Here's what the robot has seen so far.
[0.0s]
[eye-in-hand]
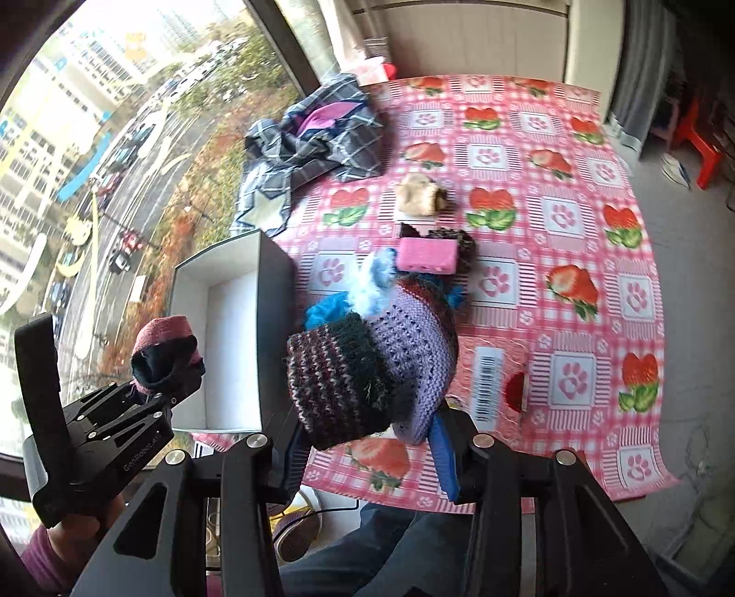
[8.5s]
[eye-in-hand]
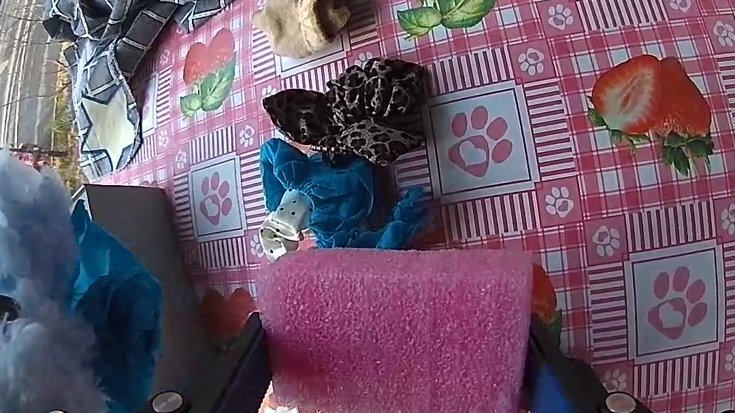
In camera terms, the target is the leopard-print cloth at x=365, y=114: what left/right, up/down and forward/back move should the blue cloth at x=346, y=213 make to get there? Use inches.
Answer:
right: 0.4 inches; up: 2.6 inches; forward: 0.2 inches
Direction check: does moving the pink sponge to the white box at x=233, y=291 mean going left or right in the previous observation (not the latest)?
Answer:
left
